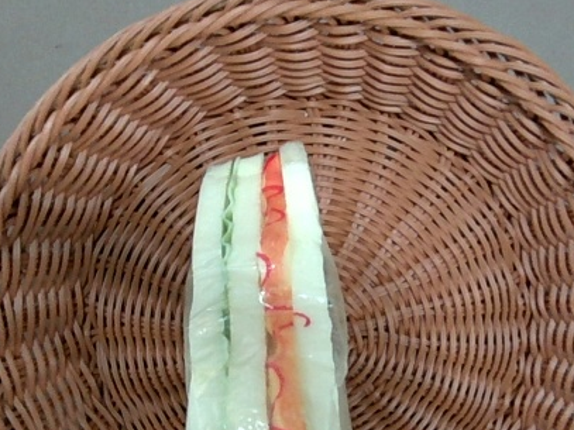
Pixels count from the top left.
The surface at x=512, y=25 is 0 mm above the table.
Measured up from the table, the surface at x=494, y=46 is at 57 mm.
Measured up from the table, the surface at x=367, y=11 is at 56 mm.
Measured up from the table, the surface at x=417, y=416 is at 16 mm.
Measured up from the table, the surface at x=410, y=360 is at 17 mm.
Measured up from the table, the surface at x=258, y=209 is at 58 mm.
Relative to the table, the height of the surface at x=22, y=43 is 0 mm.
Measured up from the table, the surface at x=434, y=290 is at 18 mm.
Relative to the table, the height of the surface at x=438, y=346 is 19 mm.
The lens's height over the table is 274 mm.
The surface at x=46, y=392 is 30 mm above the table.
